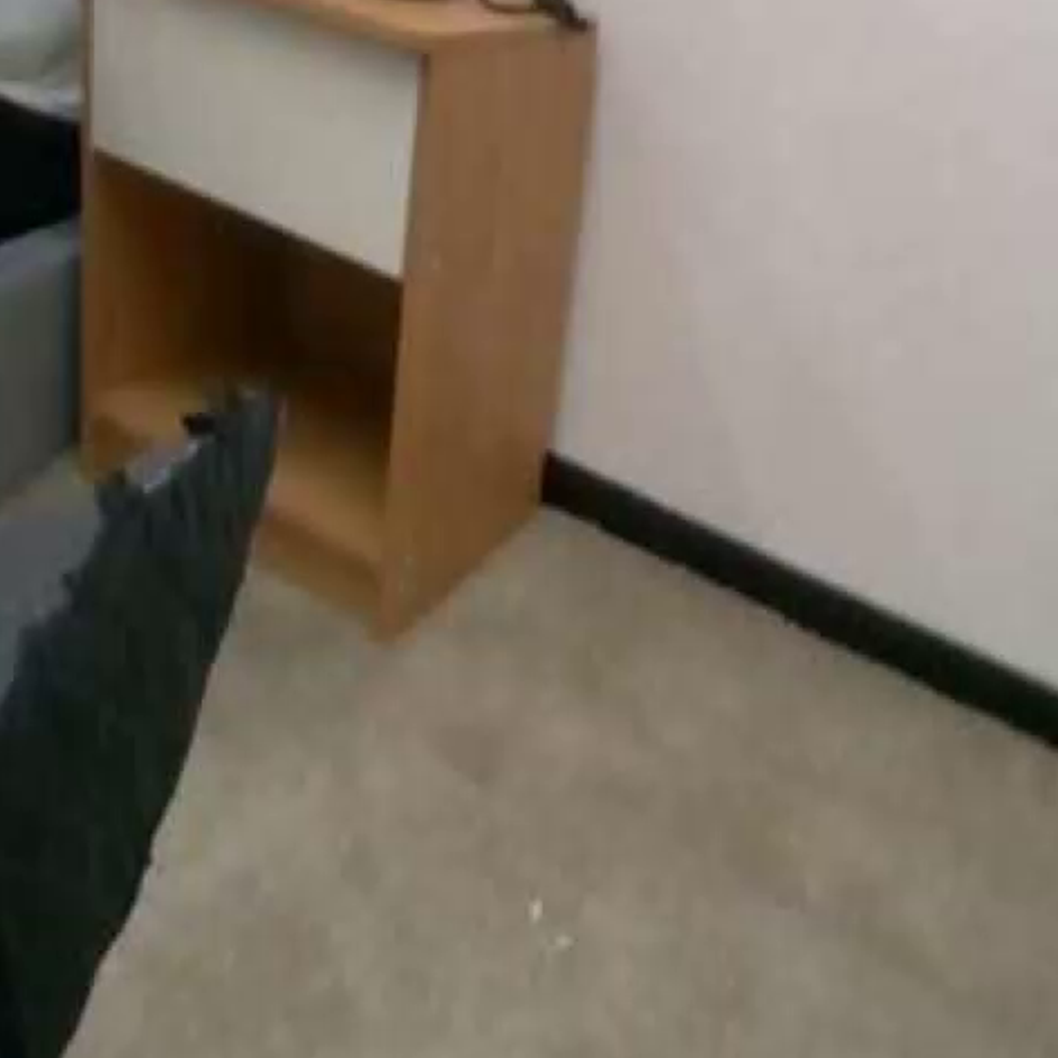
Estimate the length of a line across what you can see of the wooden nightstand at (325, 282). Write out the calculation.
Physical size: about 49.8 cm
Edges: (83, 256), (566, 309)
Apparent size = sqrt((566 - 83)^2 + (309 - 256)^2) = 486 px
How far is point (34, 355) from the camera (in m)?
1.104
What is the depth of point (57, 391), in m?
1.145
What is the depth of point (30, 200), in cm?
110.4
